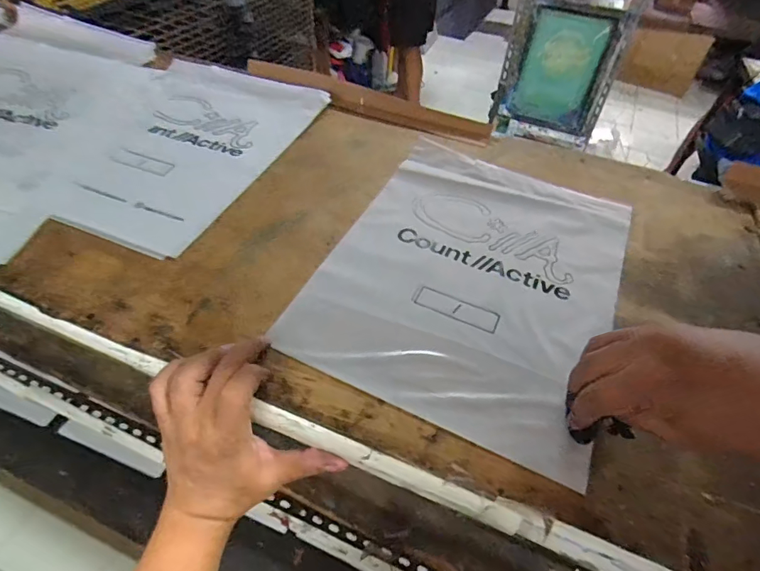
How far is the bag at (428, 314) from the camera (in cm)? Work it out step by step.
Endpoints: (267, 332), (588, 481)
Physical size ≈ 35.3 cm
Apparent size = √((588 − 267)² + (481 − 332)²) = 354 px
Focal length ≈ 450 px
Distance from the camera = focal length × physical size ÷ apparent size = 450 × 35.3 ÷ 354 = 44.9 cm
